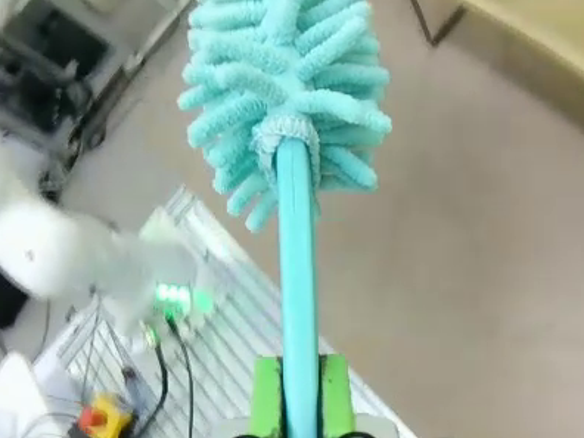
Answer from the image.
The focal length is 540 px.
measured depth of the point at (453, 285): 62.3 centimetres
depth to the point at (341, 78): 16.5 centimetres
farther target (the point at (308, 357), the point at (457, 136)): the point at (457, 136)
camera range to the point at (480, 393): 57.2 centimetres
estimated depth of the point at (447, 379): 59.5 centimetres
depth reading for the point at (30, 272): 59.5 centimetres
